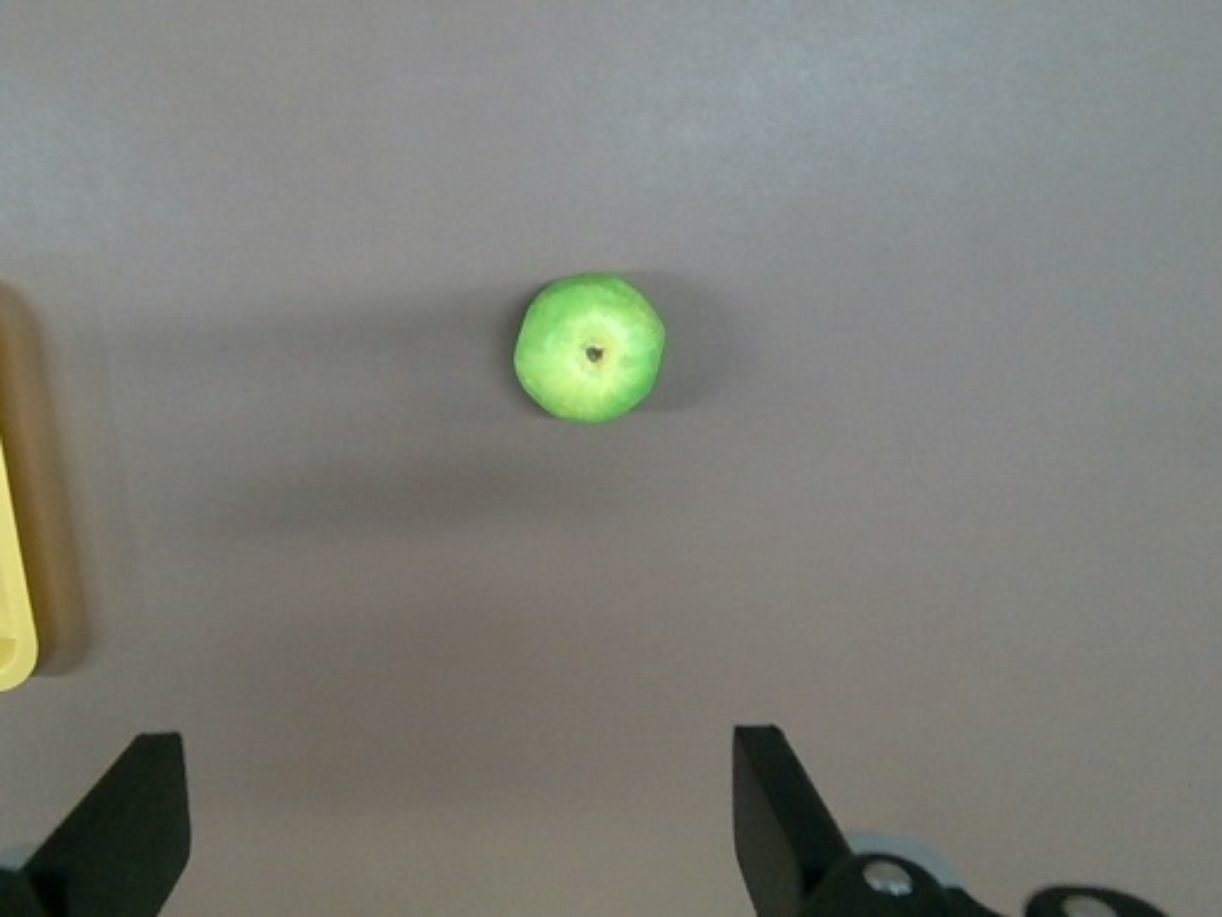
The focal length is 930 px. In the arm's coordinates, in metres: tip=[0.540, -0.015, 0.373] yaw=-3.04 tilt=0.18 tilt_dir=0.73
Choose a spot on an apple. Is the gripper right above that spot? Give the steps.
Apple: pixel (594, 337)
Where the gripper would land: (581, 394)
Offset right in the picture ~ 0.006 m
Offset up in the picture ~ 0.029 m
Picture right, in the arm's axes = (cos(yaw), sin(yaw)) = (cos(-3.04), sin(-3.04)) = (-0.995, -0.101)
Picture up, in the arm's axes = (-sin(yaw), cos(yaw)) = (0.101, -0.995)
Move = offset right * picture right + offset up * picture up = 0.006 * (-0.995, -0.101) + 0.029 * (0.101, -0.995) = (-0.003, -0.029) m
Target = tip + move = (0.540, -0.015) + (-0.003, -0.029) = (0.537, -0.044) m
Distance to move = sqrt((-0.003)**2 + (-0.029)**2) = 0.029 m
Lined up (within 0.02 m)? 0.029 >= 0.02, so no
